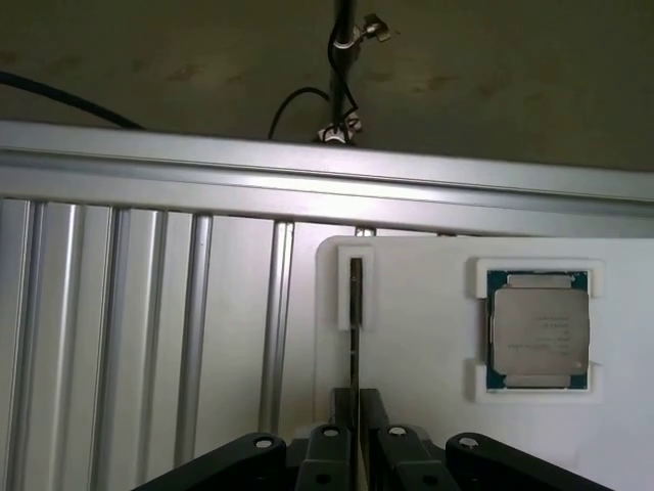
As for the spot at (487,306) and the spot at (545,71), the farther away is the spot at (545,71).
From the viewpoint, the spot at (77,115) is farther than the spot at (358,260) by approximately 91 cm.
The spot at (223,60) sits 109 cm from the camera.
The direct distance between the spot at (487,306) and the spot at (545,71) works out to 117 cm.
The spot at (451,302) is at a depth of 19 cm.
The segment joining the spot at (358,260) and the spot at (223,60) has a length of 110 cm.
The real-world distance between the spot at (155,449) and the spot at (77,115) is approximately 115 cm.
